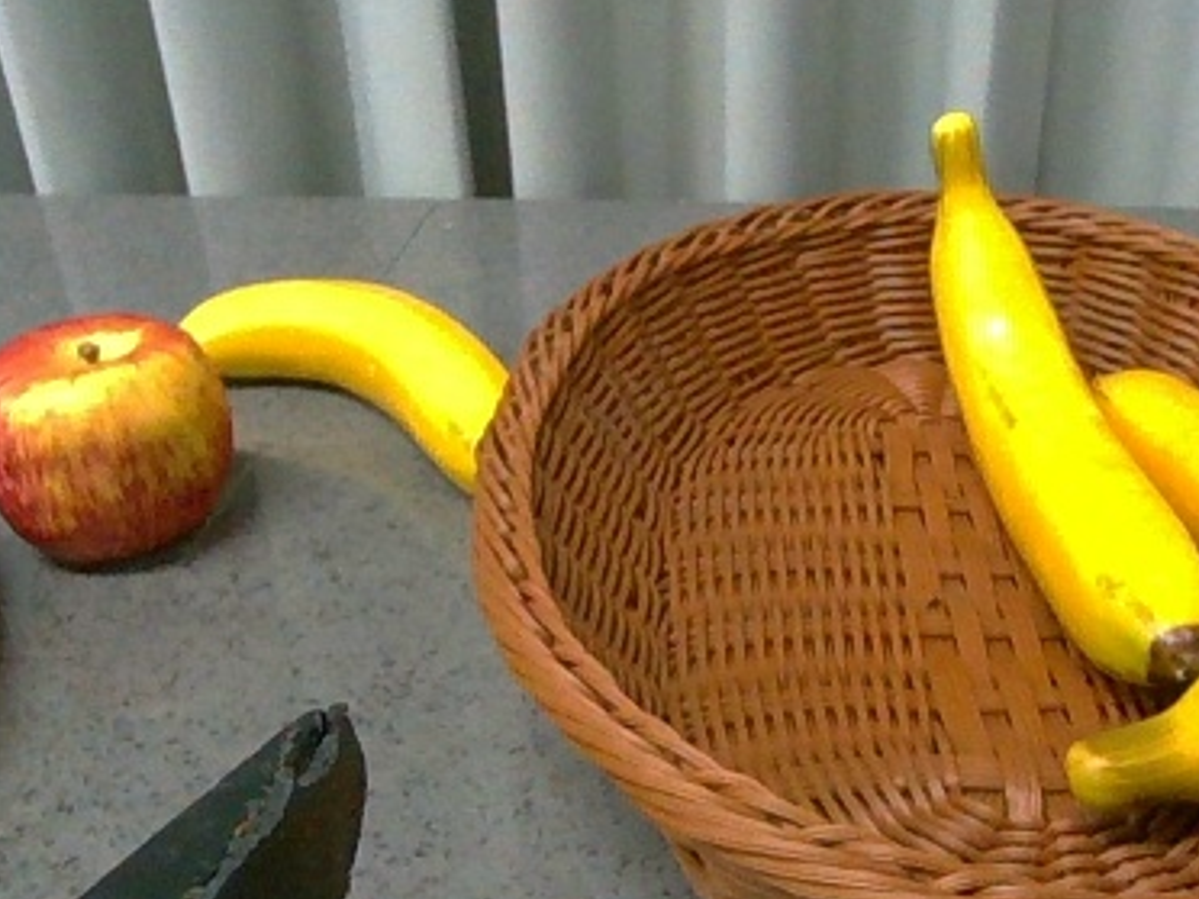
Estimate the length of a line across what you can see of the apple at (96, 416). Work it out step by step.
True size ≈ 7.5 cm
Edges: (71, 316), (132, 560)
Size in pixels = √((132 − 71)² + (560 − 316)²) = 252 px
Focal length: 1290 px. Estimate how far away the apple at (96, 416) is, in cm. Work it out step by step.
Distance = focal length × true size / size in pixels = 1290 × 7.5 / 252 = 38.4 cm
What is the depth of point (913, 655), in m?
0.33
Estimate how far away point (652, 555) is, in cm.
35.6
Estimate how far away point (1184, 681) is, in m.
0.29
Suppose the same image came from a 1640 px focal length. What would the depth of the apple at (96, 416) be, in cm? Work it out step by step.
Distance = focal length × true size / size in pixels = 1640 × 7.5 / 252 = 48.8 cm
